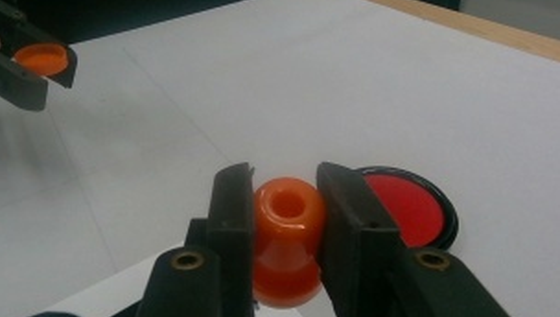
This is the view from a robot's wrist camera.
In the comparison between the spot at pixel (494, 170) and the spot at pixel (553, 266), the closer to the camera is the spot at pixel (553, 266).
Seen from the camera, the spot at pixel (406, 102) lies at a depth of 322 mm.
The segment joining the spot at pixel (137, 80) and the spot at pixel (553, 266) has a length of 336 mm.
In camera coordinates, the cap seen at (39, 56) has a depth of 217 mm.
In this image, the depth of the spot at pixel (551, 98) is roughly 321 mm.
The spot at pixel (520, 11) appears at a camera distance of 1541 mm.
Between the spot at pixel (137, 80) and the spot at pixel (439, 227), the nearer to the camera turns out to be the spot at pixel (439, 227).
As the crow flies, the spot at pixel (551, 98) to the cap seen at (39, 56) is 357 mm.
